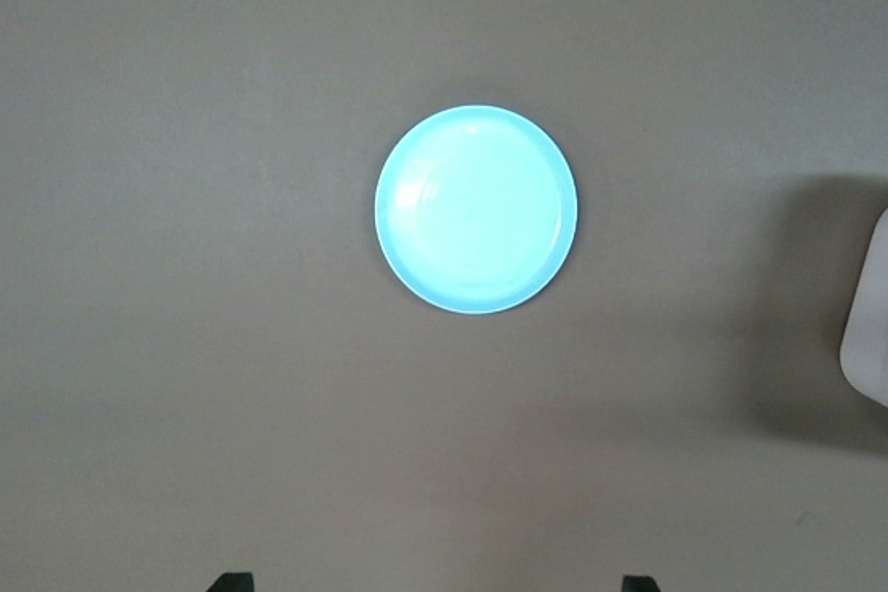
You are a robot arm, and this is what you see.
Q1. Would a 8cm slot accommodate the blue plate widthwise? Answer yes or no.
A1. No.

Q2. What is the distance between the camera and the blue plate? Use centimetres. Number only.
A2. 57.6

